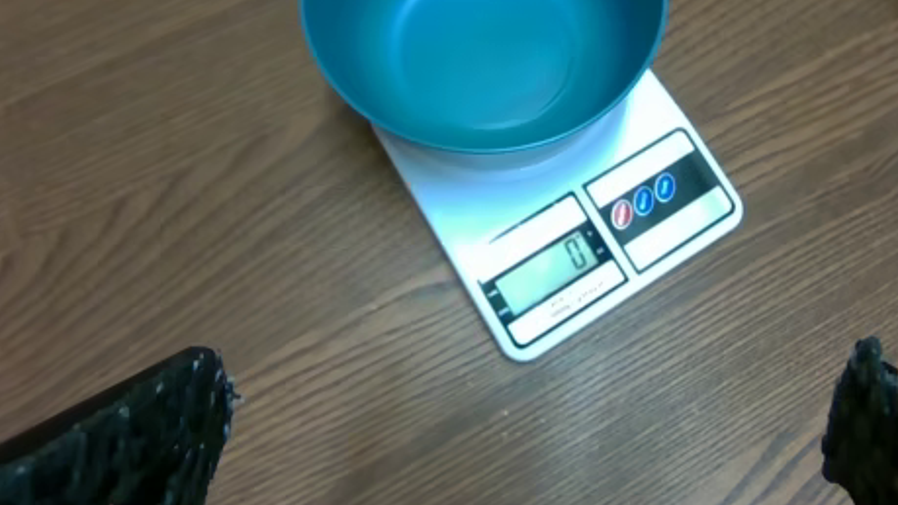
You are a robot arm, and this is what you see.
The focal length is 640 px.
the white scale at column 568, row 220 ahead of fingertips along the gripper's pointing direction - 22 cm.
the white scale left-right relation to gripper - Right.
